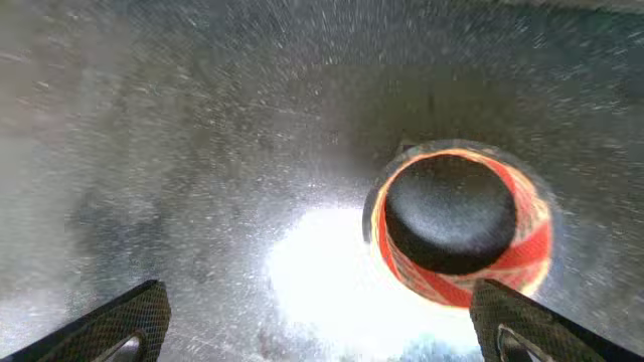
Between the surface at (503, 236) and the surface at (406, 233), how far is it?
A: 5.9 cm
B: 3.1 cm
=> A
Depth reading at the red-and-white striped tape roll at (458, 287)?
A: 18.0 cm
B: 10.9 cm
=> A
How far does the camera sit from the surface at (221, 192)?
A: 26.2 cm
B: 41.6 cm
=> A
